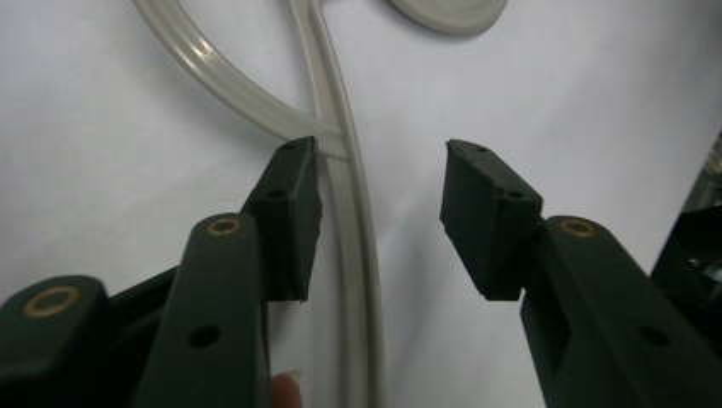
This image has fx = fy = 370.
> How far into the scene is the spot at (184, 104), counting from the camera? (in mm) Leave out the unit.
102
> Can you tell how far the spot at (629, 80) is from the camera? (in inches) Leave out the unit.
6.2
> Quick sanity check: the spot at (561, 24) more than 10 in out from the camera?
No
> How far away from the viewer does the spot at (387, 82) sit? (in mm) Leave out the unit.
122
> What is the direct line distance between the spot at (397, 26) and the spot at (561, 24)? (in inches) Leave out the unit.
2.9
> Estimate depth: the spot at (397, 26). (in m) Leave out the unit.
0.126
